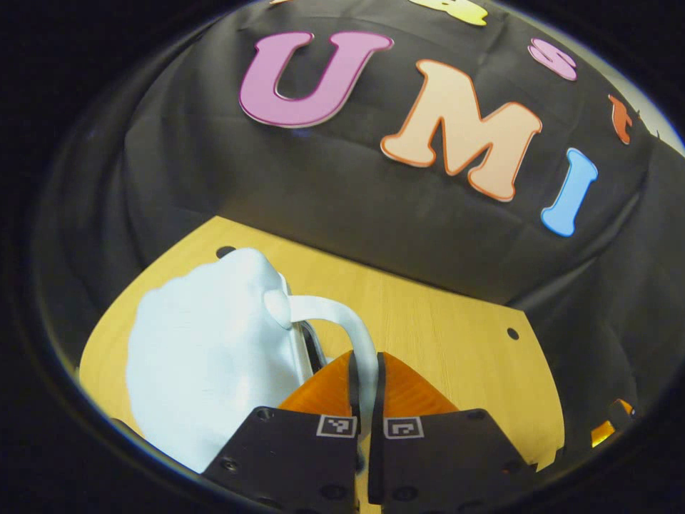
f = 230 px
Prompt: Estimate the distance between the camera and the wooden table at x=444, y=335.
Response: Approximately 45.8 cm

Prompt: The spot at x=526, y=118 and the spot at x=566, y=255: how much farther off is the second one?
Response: Approximately 15.0 cm

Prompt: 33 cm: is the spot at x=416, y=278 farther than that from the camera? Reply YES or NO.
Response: YES

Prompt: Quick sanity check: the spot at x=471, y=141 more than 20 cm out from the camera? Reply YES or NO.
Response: YES

